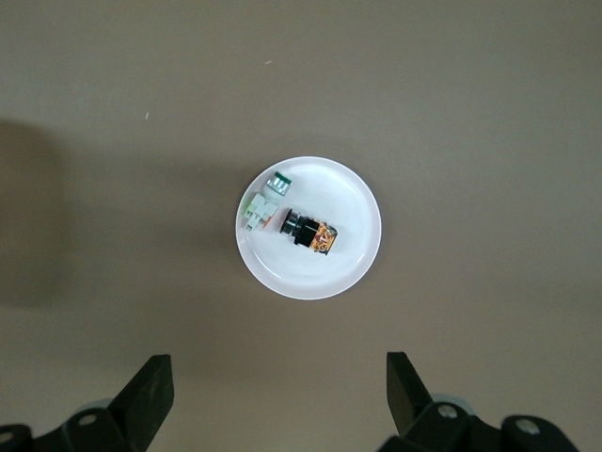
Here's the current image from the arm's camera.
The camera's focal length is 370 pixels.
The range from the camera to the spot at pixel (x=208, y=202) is 47.6 cm.
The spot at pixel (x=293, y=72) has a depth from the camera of 44.2 cm.
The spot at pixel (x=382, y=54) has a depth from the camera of 43.4 cm.
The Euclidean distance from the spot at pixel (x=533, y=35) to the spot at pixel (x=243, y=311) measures 49.7 cm.
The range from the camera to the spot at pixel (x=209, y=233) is 48.4 cm.
